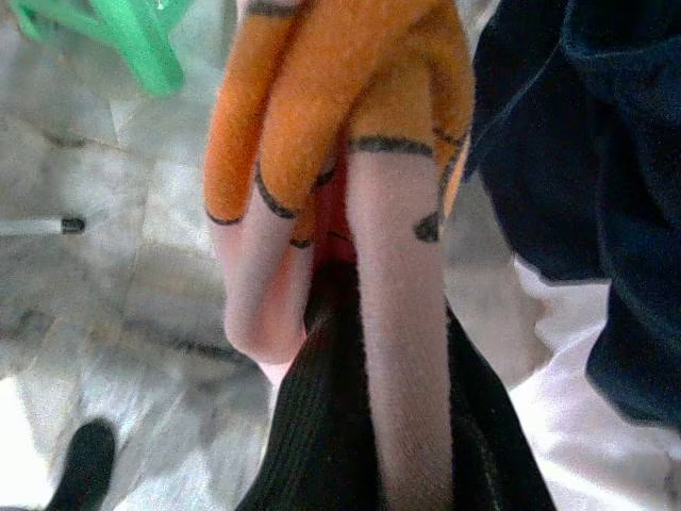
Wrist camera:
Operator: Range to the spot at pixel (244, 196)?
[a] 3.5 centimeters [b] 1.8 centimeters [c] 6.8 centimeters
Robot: [c]
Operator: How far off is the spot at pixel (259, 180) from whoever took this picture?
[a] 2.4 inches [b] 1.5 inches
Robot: [a]
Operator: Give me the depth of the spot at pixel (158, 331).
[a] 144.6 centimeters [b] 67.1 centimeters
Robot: [b]
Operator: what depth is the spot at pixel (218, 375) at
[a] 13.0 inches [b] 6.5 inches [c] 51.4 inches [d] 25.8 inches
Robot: [d]
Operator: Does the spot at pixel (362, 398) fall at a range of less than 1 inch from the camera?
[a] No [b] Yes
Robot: [a]
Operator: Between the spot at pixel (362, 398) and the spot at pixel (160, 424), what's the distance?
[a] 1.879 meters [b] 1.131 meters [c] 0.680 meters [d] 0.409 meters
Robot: [c]
